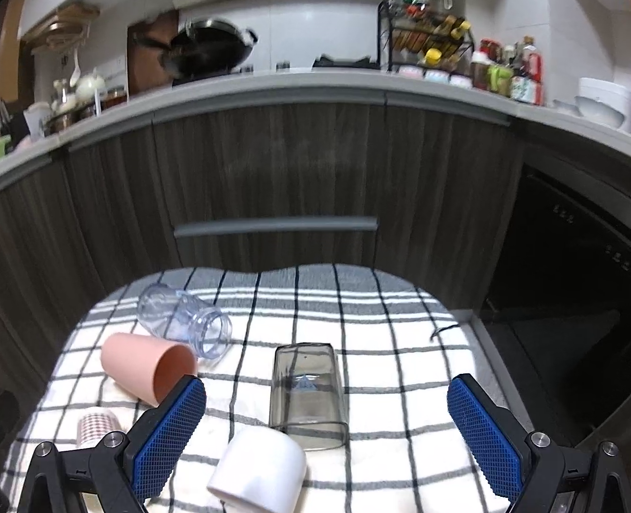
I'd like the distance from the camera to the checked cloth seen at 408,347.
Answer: approx. 327 mm
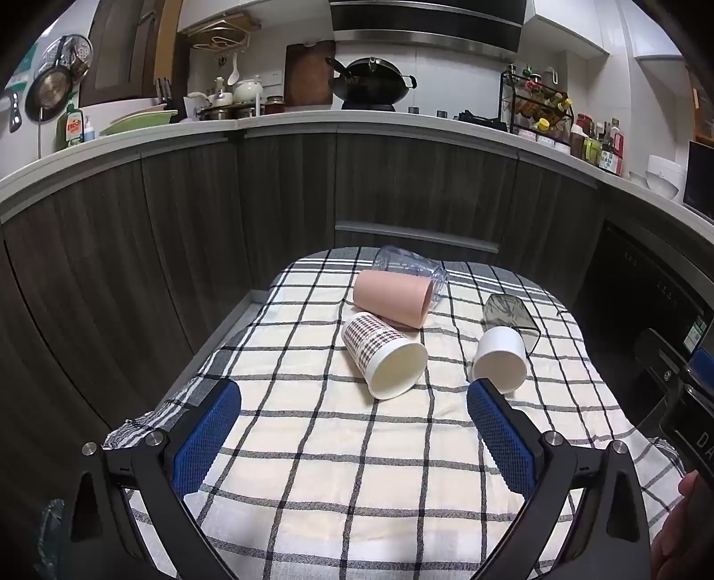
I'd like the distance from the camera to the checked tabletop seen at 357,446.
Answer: approx. 237 mm
